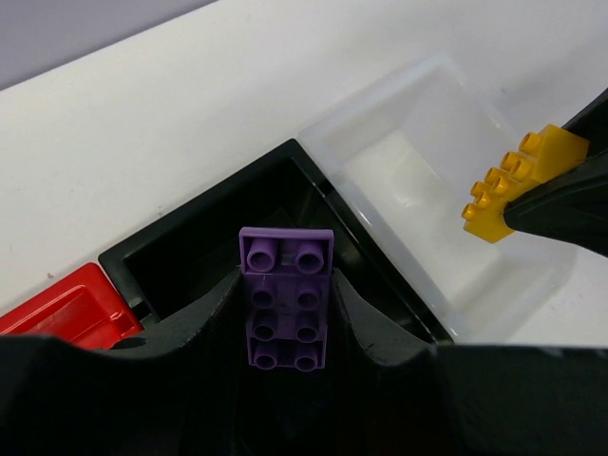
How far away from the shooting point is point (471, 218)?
19.5 cm

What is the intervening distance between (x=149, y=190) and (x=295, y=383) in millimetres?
170

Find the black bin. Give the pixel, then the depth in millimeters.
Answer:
[185, 255], 225 millimeters

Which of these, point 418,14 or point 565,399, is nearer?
point 565,399

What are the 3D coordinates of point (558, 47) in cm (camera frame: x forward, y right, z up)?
(35.8, 24.9, 17.9)

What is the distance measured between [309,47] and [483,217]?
0.719 ft

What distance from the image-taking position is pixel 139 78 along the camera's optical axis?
0.960ft

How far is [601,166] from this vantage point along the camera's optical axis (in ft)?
0.409

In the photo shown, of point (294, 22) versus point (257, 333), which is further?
point (294, 22)

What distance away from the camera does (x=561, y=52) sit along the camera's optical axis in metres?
0.357

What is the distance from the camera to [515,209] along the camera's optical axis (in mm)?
163

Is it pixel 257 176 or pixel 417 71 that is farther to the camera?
pixel 417 71

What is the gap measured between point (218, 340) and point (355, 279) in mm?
133

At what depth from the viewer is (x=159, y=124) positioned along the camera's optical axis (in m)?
0.284

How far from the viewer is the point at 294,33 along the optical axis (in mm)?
323

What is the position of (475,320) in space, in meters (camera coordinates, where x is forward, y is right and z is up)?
(0.252, 0.118, -0.062)

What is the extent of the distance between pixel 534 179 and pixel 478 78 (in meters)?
0.227

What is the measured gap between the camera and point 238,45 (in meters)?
0.313
